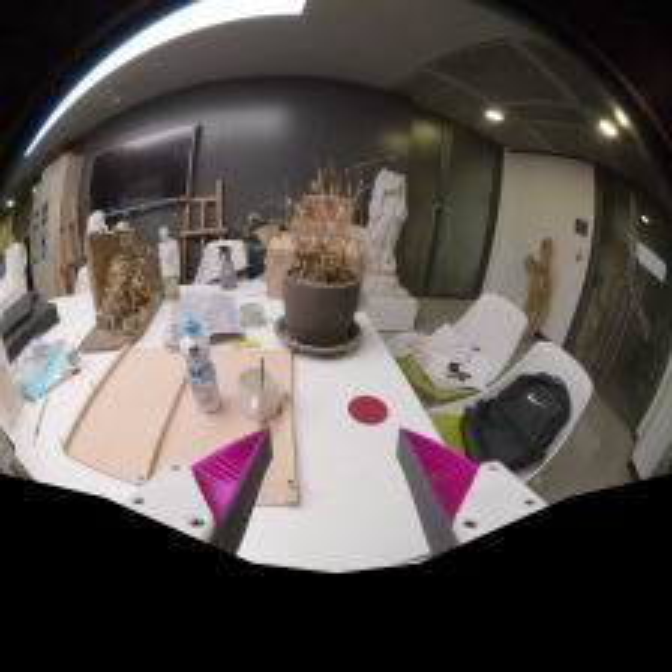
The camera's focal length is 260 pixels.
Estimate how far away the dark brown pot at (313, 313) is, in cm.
73.2
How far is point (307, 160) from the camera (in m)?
2.251
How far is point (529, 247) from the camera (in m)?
2.803
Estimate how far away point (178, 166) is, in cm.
182.6
